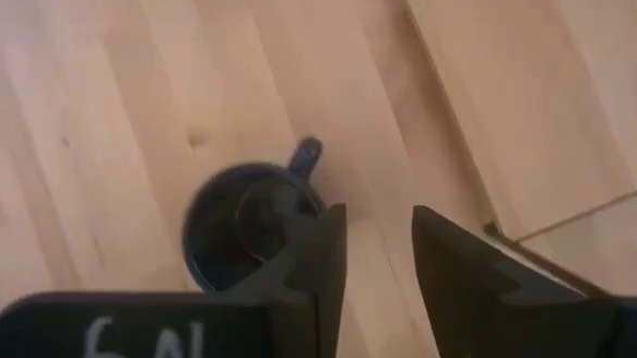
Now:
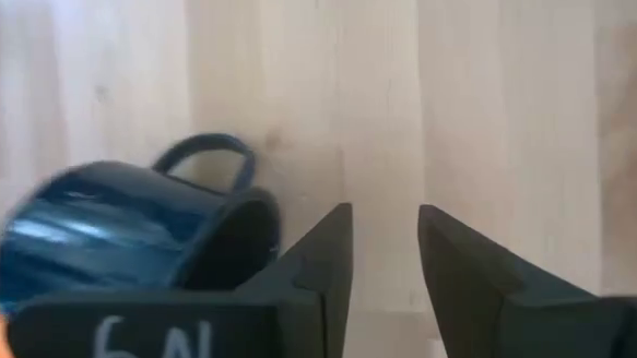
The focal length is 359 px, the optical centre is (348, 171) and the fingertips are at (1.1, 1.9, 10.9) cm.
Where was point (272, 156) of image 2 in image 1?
[196, 148]
